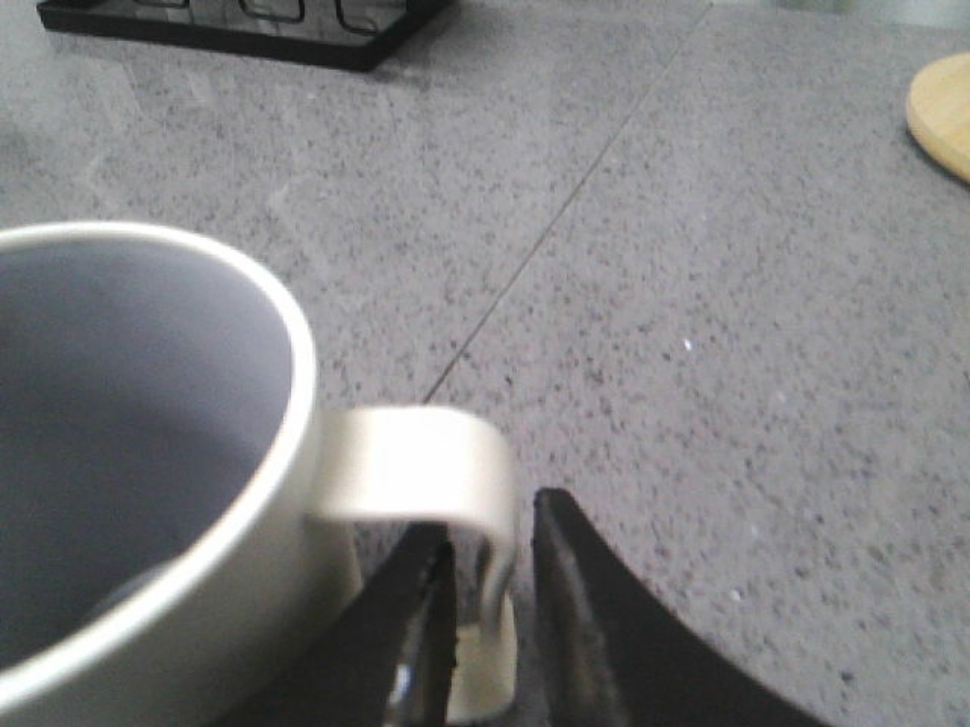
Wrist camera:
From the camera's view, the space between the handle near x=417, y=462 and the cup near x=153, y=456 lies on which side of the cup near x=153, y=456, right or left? Right
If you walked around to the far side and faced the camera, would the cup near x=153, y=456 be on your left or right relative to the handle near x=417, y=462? Right
